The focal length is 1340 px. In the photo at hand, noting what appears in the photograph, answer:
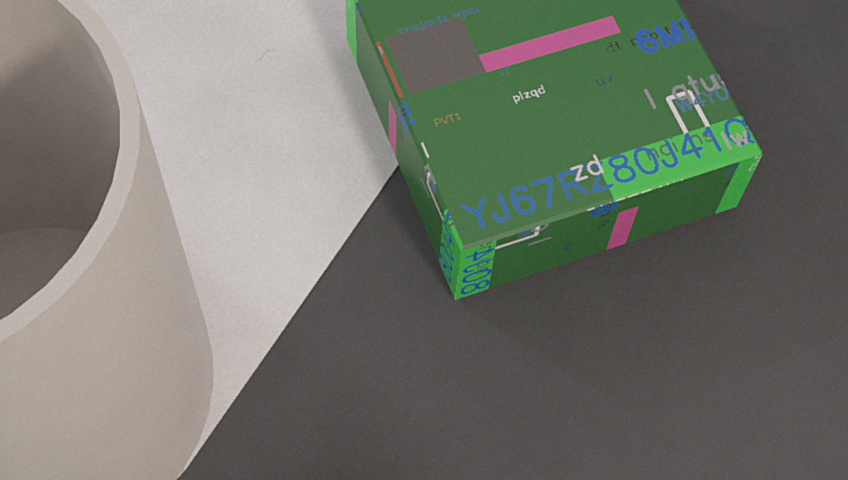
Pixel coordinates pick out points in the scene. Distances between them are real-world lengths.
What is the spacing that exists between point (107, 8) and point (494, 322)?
0.130 meters

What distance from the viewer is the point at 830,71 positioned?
34.4cm

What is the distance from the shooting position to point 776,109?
0.338 m

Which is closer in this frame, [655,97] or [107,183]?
[107,183]

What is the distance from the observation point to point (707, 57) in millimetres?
312

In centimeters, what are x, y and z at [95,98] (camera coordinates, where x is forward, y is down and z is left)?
(24.5, -2.6, 6.0)

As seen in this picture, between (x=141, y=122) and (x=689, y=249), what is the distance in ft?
0.503

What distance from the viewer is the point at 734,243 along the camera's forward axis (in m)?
0.321

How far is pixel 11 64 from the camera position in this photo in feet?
0.824

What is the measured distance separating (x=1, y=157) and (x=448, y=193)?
0.095 meters

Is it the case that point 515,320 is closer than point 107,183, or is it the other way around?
point 107,183

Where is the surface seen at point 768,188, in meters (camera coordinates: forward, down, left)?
(0.328, -0.013, -0.084)

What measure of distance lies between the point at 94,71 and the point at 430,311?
0.107m

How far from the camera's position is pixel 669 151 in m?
0.300

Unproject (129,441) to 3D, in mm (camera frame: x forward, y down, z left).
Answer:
(254, 38, 56)

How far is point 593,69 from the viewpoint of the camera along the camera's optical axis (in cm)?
30.9

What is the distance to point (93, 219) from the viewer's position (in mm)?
305

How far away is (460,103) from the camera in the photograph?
0.304 meters

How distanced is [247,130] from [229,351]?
0.058 meters

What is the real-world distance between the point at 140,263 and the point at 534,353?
11.5 centimetres
